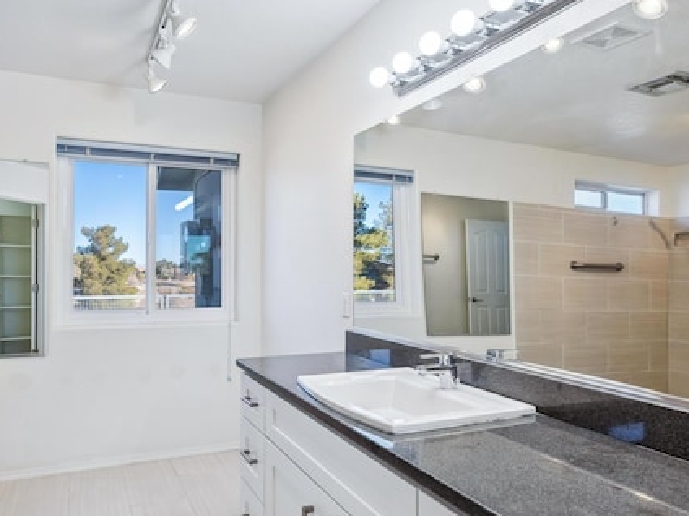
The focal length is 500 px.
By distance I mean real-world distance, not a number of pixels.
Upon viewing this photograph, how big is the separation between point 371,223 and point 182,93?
176cm

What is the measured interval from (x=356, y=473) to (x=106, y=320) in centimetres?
244

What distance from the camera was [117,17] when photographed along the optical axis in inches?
88.0

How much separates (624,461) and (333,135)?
6.31 feet

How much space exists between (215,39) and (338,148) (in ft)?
2.74

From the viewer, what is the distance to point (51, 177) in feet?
9.34

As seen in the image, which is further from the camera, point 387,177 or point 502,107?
point 387,177

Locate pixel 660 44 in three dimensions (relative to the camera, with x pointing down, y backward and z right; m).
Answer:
(-0.50, -1.32, 0.73)

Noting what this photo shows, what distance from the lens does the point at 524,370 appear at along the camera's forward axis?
156 centimetres

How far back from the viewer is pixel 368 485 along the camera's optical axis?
1.18m

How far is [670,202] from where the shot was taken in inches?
53.6

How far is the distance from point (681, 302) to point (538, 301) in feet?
1.29

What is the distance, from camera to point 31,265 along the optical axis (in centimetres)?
280

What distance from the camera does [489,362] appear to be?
1.69 m

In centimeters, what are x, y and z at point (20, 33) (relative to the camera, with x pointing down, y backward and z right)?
(-111, -233, -159)

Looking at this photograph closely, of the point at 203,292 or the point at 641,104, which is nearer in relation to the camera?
the point at 641,104

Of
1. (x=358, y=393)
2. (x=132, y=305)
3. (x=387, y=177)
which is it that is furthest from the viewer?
(x=132, y=305)

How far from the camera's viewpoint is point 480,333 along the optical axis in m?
1.79

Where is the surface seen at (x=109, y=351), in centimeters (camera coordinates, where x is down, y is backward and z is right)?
(59, -299, -149)

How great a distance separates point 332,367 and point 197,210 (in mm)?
1885

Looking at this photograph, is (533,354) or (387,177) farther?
(387,177)

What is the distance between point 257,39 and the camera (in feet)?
8.36

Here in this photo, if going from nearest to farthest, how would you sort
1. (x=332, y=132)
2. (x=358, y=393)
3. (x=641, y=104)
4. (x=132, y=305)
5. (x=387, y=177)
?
(x=641, y=104) → (x=358, y=393) → (x=387, y=177) → (x=332, y=132) → (x=132, y=305)
